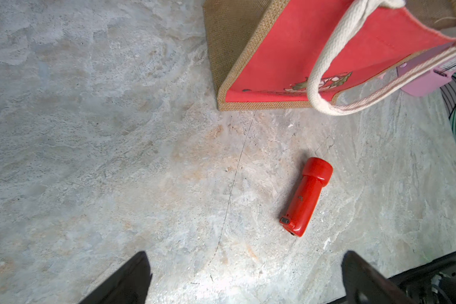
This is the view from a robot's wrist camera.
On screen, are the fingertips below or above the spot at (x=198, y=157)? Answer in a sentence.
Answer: The fingertips appear below the spot at (x=198, y=157) in the picture.
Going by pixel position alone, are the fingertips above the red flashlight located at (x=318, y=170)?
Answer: No.
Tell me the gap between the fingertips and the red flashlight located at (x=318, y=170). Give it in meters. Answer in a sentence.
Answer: It measures 0.255 metres.
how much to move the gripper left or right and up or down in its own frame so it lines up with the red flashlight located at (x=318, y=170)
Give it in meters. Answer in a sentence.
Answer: The gripper should go 0.119 metres to the right and 0.091 metres down.
